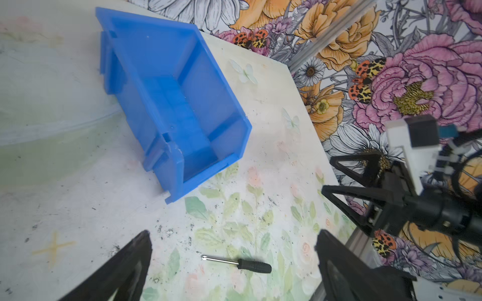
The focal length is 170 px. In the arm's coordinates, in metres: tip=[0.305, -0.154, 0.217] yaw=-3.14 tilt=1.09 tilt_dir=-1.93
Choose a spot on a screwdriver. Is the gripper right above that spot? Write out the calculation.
Screwdriver: pixel (258, 267)
Where the gripper would land: (150, 246)
Offset right in the picture: about 0.195 m
Offset up in the picture: about -0.032 m
Picture right, in the arm's axes = (cos(yaw), sin(yaw)) = (cos(-3.14), sin(-3.14)) = (-1.000, -0.002)
Picture up, in the arm's axes = (-sin(yaw), cos(yaw)) = (0.002, -1.000)
Move = offset right * picture right + offset up * picture up = 0.195 * (-1.000, -0.002) + (-0.032) * (0.002, -1.000) = (-0.195, 0.032) m
New position = tip + move = (0.305, -0.154) + (-0.195, 0.032) = (0.110, -0.122) m
Distance to move = sqrt((-0.195)^2 + 0.032^2) = 0.198 m
Lined up (within 0.02 m)? 0.198 >= 0.02, so no
